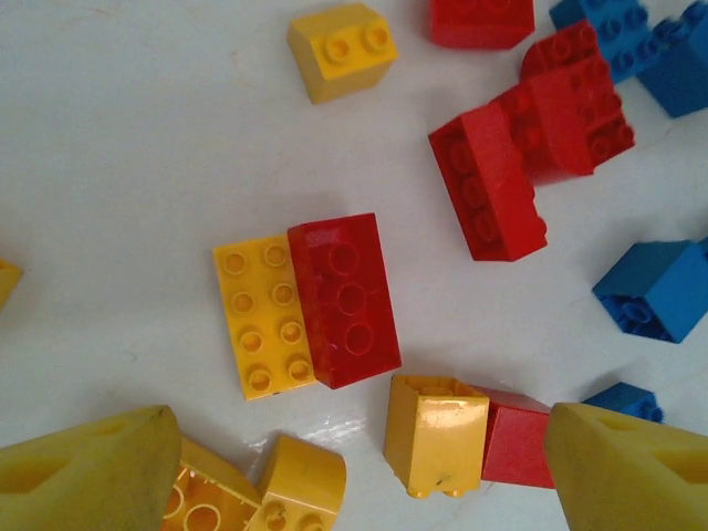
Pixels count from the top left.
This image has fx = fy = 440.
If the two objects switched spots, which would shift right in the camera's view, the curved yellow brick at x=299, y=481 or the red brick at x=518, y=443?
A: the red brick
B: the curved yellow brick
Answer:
B
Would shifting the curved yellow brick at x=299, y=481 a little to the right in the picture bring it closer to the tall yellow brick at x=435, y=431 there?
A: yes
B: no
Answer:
A
